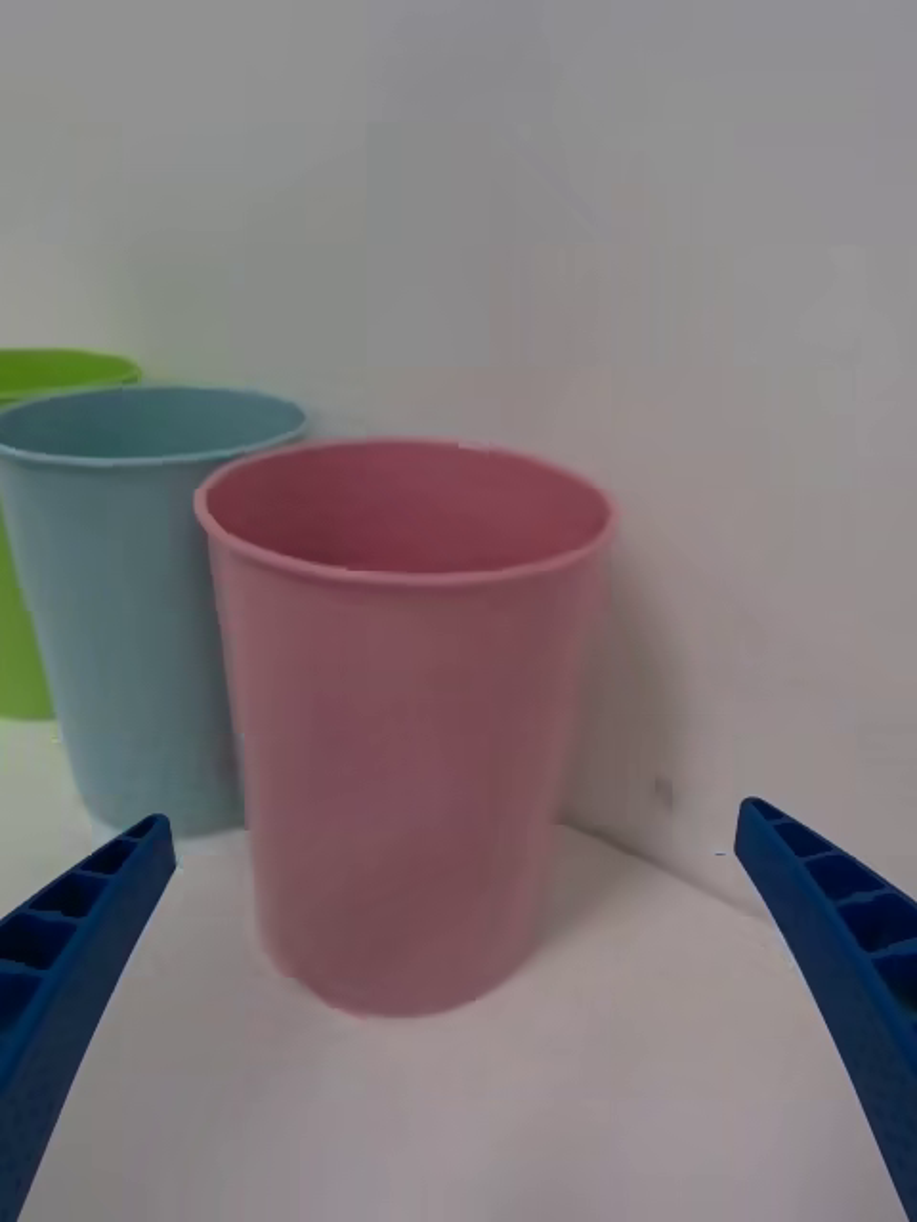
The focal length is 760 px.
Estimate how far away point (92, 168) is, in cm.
50.5
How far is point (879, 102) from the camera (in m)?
0.254
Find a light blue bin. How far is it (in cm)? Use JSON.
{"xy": [109, 554], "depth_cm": 33.8}
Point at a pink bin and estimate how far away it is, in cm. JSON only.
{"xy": [402, 673], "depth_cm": 25.1}
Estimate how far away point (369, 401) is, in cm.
43.3
